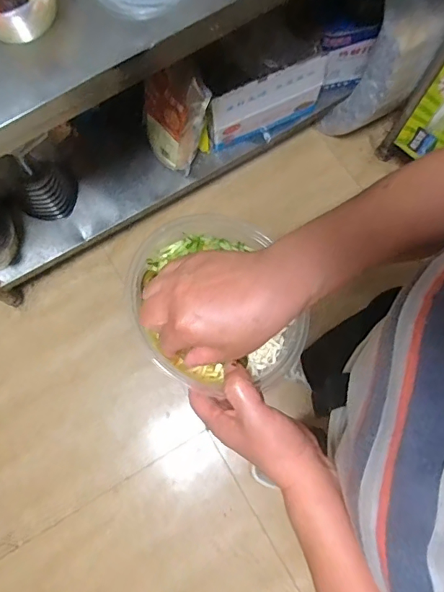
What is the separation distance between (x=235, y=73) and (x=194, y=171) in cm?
32.6

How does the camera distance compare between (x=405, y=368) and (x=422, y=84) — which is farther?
(x=422, y=84)

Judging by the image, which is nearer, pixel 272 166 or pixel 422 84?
pixel 422 84

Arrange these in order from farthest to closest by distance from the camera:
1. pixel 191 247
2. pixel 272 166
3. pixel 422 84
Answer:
pixel 272 166, pixel 422 84, pixel 191 247

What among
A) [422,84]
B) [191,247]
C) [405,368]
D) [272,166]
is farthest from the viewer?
[272,166]

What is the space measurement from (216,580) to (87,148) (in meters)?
1.253

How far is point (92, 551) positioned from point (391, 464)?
129.1cm

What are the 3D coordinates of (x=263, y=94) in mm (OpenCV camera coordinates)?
(105, -547, 1183)

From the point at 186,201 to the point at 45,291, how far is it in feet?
1.789

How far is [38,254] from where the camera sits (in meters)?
1.264

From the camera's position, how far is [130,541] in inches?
52.20

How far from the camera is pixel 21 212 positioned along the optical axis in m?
1.240

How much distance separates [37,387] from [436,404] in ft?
4.304

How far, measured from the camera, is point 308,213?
1.582m

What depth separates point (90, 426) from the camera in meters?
1.368

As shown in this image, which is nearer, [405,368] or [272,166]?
[405,368]

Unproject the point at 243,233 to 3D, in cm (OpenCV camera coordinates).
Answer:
(6.5, -22.8, 156.4)

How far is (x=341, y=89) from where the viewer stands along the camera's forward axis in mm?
1418

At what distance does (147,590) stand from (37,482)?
17.05 inches

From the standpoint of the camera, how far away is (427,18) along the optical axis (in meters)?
1.002

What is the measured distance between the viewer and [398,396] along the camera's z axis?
0.307 meters

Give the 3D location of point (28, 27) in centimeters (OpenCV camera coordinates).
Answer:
(-29.6, -41.0, 63.7)

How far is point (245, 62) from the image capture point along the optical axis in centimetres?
113.1
